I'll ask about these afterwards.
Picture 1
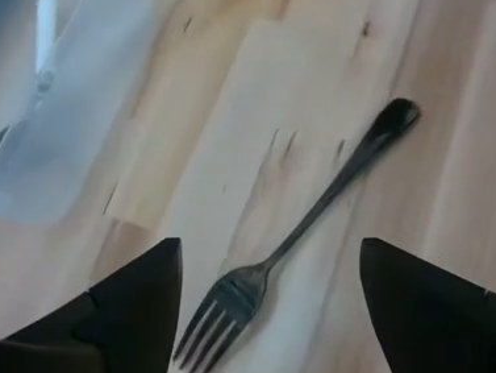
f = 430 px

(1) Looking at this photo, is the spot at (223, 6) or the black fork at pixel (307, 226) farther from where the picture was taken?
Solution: The spot at (223, 6) is the more distant one.
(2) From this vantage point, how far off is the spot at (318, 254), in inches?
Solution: It's 8.1 inches away.
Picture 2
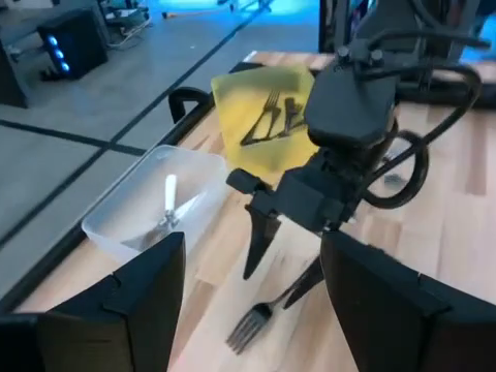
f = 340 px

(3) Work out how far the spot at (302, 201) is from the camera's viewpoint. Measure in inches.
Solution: 10.8 inches or so.
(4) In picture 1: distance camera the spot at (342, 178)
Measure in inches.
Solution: 8.4 inches from the camera.
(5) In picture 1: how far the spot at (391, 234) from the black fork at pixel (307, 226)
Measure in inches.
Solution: Around 1.5 inches.
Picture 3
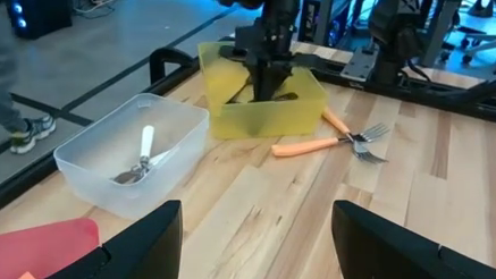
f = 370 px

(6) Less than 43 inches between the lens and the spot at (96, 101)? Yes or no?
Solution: no
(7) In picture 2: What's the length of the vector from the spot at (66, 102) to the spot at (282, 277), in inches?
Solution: Somewhere around 113.6 inches.
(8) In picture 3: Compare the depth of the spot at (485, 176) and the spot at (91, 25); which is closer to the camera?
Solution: The spot at (485, 176) is closer.
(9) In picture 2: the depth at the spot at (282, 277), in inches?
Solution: 15.8 inches from the camera.
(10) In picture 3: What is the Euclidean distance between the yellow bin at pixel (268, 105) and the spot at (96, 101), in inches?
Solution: It's about 76.2 inches.
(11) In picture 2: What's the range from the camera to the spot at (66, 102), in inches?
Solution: About 105.8 inches from the camera.
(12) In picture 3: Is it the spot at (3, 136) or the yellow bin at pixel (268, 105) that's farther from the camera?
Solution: My answer is the spot at (3, 136).
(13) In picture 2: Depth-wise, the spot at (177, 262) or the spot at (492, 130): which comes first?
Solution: The spot at (177, 262) is the nearer one.
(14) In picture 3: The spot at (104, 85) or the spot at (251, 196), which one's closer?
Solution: The spot at (251, 196).
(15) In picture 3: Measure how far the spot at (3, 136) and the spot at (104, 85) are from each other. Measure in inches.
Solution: ~27.7 inches
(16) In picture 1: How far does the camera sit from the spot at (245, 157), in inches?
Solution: The camera is 9.3 inches from the spot at (245, 157).
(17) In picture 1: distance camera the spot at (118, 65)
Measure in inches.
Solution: Close to 10.4 inches.
